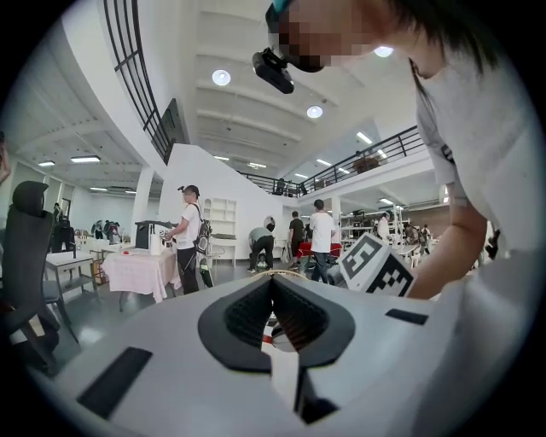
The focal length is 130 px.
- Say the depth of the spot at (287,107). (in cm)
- 432.4 cm.
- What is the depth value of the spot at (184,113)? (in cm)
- 341.3 cm.
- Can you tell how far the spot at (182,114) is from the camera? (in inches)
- 134.1 in.
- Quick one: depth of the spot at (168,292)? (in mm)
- 1423 mm.
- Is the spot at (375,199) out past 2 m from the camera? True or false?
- True.
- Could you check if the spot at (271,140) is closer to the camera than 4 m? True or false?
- False.
